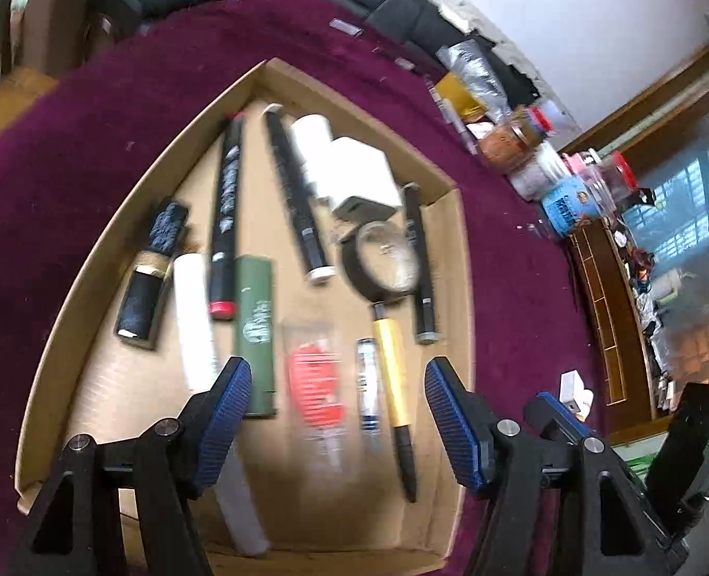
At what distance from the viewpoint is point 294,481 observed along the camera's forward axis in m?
0.132

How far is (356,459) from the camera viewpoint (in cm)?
15.5

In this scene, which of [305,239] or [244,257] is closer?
[244,257]

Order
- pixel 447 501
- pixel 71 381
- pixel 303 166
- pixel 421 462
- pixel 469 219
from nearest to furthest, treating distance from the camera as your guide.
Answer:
1. pixel 71 381
2. pixel 447 501
3. pixel 421 462
4. pixel 303 166
5. pixel 469 219

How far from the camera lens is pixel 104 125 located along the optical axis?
0.129 metres

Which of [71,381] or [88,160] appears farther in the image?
[88,160]

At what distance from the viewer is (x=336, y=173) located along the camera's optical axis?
0.649 feet

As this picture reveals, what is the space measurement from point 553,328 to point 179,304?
45.6 cm

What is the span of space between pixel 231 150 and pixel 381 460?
0.199 m

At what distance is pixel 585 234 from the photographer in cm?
111.4

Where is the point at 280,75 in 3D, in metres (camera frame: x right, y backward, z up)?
(-0.054, -0.200, 0.161)

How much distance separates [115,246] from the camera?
102mm

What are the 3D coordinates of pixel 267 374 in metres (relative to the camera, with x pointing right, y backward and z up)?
(-0.038, -0.134, -0.038)

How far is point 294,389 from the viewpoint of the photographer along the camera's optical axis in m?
0.149

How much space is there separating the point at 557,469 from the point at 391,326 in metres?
0.136

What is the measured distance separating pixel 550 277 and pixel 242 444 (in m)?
0.510

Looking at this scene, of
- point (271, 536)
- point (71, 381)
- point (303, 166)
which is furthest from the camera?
point (303, 166)

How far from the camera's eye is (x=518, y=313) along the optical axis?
1.103 feet

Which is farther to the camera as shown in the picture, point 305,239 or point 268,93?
point 268,93

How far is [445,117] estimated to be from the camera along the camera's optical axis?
44.9 cm

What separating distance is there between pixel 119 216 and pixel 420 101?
17.82 inches

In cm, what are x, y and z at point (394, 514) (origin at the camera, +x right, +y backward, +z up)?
(2.5, -15.4, -13.2)

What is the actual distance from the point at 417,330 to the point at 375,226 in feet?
0.248
